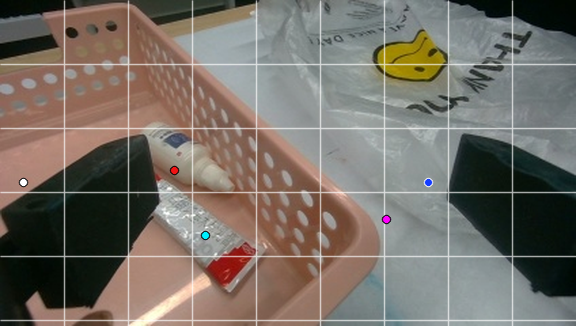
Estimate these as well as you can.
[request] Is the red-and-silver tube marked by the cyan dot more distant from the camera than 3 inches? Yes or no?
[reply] yes
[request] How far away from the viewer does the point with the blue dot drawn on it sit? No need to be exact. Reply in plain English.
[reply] I'd say 9 inches.
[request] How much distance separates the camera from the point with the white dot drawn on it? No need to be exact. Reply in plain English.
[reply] I'd say 8 inches.
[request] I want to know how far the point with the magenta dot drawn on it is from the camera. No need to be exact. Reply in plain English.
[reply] Somewhere near 8 inches.
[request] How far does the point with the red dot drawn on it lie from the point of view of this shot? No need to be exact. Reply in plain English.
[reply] 8 inches.
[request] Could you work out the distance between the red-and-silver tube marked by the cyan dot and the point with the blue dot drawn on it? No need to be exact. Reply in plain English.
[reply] 7 inches
